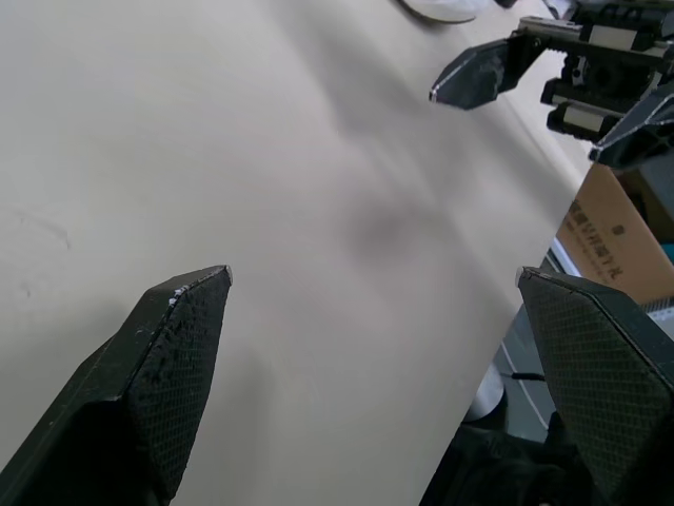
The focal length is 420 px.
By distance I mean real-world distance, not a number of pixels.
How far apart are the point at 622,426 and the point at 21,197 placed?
0.453ft

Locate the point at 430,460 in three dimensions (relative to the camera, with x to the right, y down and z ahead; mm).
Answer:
(31, 72, 143)

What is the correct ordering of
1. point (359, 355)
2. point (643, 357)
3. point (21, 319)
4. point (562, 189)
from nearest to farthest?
point (643, 357) < point (21, 319) < point (359, 355) < point (562, 189)

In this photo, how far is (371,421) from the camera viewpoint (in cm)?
13.6

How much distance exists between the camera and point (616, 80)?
0.188 m

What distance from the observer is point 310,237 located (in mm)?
153

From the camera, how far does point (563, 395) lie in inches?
3.13

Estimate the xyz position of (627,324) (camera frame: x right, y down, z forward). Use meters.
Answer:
(0.045, 0.011, 0.065)

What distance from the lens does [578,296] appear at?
0.251 feet

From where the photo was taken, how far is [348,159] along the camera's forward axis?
185mm

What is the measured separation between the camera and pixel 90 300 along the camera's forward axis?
4.09 inches

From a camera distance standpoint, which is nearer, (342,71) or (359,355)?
(359,355)

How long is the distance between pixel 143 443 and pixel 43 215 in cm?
7.7

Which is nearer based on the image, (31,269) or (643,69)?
(31,269)

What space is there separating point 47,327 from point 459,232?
17.7 centimetres

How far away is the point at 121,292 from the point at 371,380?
8.4 cm

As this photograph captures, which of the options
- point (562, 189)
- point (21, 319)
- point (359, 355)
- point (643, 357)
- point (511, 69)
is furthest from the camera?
point (562, 189)

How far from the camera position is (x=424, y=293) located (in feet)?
0.584

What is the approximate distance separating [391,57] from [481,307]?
0.513 feet

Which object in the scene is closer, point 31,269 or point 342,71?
point 31,269

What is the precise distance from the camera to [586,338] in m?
0.072

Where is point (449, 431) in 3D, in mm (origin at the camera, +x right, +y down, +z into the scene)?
(41, 67, 153)

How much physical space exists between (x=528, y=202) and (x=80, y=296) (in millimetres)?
267
